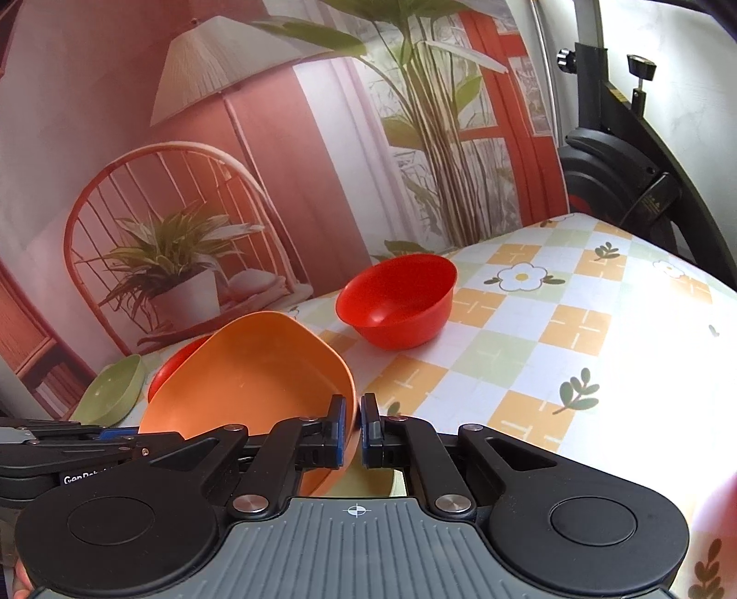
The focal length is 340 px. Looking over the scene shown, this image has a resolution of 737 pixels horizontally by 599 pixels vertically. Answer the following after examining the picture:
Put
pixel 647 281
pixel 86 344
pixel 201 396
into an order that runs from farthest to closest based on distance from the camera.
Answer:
pixel 86 344 → pixel 647 281 → pixel 201 396

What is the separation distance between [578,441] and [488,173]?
1.552 ft

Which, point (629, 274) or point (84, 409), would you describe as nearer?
point (629, 274)

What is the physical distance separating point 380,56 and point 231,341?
1.550 feet

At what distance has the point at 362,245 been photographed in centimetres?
57.5

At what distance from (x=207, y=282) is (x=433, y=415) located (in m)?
0.477

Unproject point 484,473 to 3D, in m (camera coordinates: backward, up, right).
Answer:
(-0.069, -0.035, 0.030)

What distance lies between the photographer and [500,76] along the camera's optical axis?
0.425 m

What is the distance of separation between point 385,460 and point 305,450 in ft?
0.079

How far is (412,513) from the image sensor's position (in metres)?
0.054

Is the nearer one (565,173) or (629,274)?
(629,274)

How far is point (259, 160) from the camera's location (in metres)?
0.470

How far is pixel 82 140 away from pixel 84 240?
7.03 inches

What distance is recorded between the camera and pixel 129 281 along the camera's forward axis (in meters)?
0.534

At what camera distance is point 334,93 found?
1.416ft

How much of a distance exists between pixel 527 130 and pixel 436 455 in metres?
0.603

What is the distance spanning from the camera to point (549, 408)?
211mm

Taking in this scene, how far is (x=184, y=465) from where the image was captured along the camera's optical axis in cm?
7.3

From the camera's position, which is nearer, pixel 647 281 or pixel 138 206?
pixel 647 281

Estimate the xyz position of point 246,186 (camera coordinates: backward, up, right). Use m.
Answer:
(-0.489, 0.210, -0.163)

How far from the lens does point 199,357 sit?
0.685ft

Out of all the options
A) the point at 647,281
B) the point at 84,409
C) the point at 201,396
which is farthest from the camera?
the point at 84,409

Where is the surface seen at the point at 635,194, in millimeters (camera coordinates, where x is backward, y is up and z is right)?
(-424, 226, 504)
